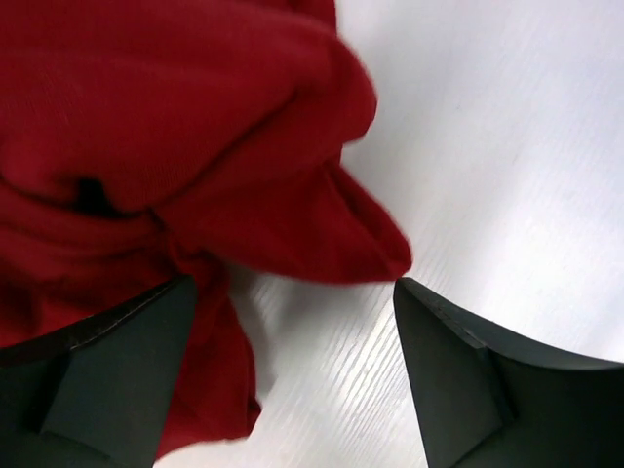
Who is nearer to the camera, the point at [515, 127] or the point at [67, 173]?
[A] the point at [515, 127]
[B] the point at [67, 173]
[B] the point at [67, 173]
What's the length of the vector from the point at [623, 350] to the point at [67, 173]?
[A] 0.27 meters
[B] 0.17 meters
[A] 0.27 meters
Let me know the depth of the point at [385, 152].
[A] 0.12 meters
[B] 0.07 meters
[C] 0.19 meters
[C] 0.19 meters
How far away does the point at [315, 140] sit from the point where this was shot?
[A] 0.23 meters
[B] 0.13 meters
[B] 0.13 meters
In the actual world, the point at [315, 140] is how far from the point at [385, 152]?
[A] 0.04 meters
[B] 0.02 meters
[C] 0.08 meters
[C] 0.08 meters
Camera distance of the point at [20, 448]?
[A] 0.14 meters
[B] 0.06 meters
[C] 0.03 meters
[B] 0.06 meters
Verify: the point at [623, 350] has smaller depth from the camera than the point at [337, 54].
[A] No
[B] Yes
[A] No
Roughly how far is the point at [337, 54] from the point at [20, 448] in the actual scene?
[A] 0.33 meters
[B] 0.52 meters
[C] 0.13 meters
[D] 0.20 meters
[C] 0.13 meters
